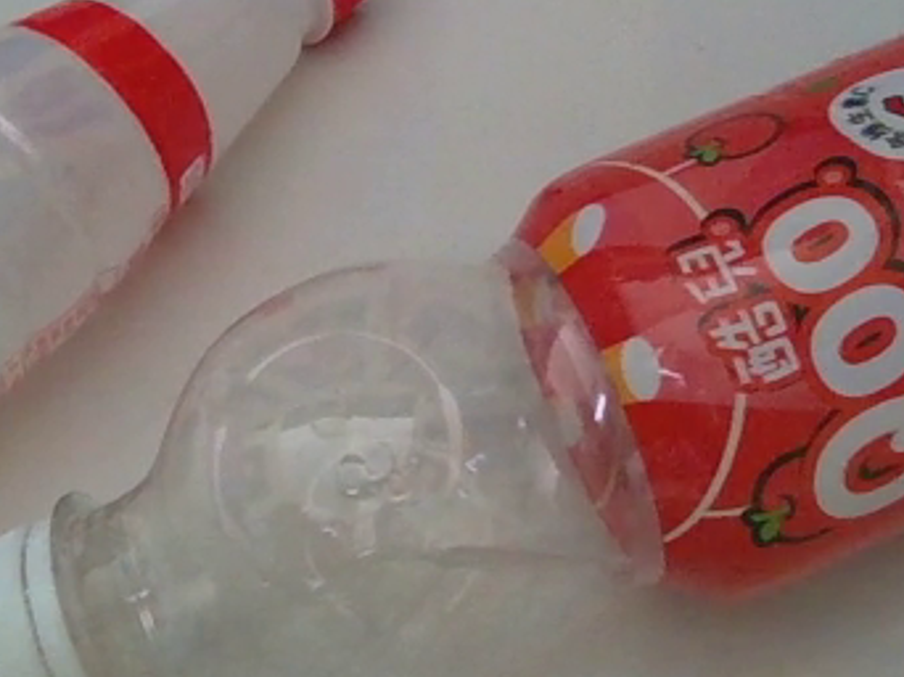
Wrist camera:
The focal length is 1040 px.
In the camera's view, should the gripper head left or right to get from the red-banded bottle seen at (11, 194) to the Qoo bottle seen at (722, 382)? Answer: right
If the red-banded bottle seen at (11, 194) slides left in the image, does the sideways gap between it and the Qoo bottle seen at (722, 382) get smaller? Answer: no
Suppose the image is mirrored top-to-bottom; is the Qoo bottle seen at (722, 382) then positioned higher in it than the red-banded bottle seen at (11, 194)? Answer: yes
